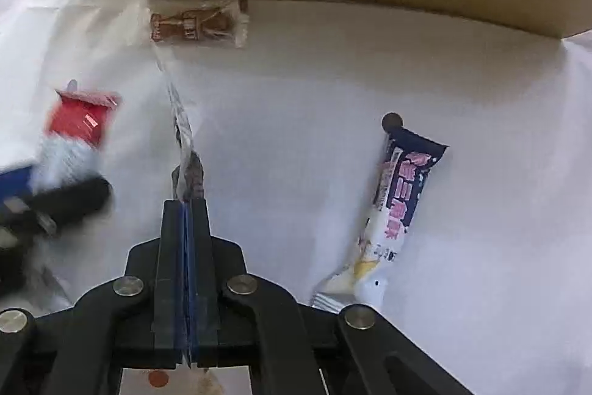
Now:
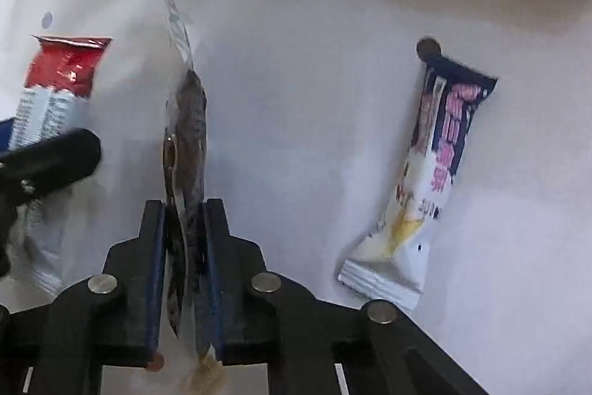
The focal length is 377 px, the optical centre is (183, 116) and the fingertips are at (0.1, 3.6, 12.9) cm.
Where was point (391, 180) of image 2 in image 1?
[355, 232]
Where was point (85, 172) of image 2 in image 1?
[96, 211]
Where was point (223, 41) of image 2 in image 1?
[223, 116]
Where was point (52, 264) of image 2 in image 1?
[66, 292]
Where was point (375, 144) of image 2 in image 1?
[343, 203]
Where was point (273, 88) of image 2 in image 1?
[261, 156]
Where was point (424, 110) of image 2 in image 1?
[383, 175]
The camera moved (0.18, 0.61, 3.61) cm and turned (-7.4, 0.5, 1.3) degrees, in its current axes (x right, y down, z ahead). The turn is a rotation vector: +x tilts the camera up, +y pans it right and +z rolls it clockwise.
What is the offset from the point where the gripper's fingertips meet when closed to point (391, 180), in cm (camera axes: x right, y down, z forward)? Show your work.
In image 1: (355, 232)
Lens distortion: large, but it has little effect on this depth
With the camera's turn undone = (355, 232) rotated by (7.4, -0.5, -1.3) degrees = (348, 176)
Shift in x = 348 - 391 = -43 px
Pixels from centre = 348 - 183 = 165 px
Depth = (focal length × move right - pixels from centre × move ahead) / shift = (377 × 0.18 - 165 × 3.61) / (-43) = (67.86 - 595.65) / (-43) = -527.79 / (-43) = 12.3 cm
Right of the camera ≈ 7.7 cm
Down from the camera ≈ 2.4 cm
Offset = (right, down, depth) - fingertips = (7.7, 2.4, 12.3) - (0.1, 3.6, 12.9) = (7.6, -1.2, -0.6) cm
Between the fingers? no
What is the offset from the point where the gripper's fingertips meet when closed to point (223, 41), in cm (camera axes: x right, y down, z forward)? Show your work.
In image 1: (223, 116)
Lens distortion: small
With the camera's turn undone = (223, 116) rotated by (7.4, -0.5, -1.3) degrees = (219, 66)
Shift in y = 66 - 41 = 25 px
Pixels from centre = 66 - 116 = -50 px
Depth = (focal length × move down - pixels from centre × move ahead) / shift = (377 × 0.61 - (-50) × 3.61) / 25 = (229.97 - (-180.5)) / 25 = 410.47 / 25 = 16.4 cm
Right of the camera = (x - centre x) × depth / focal length = (223 - 183) × 16.4 / 377 = 1.7 cm
Down from the camera = (y - centre y) × depth / focal length = (41 - 116) × 16.4 / 377 = -3.3 cm
Offset = (right, down, depth) - fingertips = (1.7, -3.3, 16.4) - (0.1, 3.6, 12.9) = (1.6, -6.9, 3.5) cm
Between the fingers? no
